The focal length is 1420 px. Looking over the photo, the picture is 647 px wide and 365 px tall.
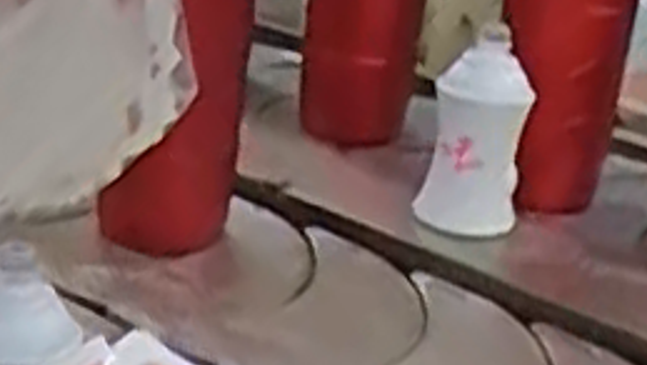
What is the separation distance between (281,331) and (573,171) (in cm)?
28.1

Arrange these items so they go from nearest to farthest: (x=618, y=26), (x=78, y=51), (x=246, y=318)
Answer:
(x=78, y=51), (x=246, y=318), (x=618, y=26)

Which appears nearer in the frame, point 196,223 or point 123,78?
point 123,78

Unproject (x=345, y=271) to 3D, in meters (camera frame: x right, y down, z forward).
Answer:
(0.012, 0.050, 0.806)

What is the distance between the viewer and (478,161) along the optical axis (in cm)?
83.1

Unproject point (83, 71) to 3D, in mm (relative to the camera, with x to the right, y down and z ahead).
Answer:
(-93, -43, 542)

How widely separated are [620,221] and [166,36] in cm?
45.1

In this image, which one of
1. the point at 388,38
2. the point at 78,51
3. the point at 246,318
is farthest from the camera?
the point at 388,38

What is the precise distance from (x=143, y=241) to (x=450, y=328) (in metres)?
0.178

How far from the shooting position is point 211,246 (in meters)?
0.806

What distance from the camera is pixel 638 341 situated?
2.462 ft

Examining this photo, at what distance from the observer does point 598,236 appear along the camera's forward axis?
0.937m

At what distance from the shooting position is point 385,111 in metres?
1.000

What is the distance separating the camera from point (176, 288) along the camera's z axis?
76.0 centimetres

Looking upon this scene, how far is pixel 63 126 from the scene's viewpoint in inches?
21.58

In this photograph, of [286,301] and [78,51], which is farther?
[286,301]

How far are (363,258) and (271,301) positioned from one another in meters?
0.069

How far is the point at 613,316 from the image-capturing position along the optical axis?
77.4 centimetres

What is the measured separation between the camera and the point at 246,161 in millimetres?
857

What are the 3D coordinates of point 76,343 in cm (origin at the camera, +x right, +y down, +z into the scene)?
(-10.0, 6.6, 57.3)

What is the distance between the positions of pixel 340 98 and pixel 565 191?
165mm

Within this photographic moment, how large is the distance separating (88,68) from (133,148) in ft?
0.194

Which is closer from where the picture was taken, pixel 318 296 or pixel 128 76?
pixel 128 76
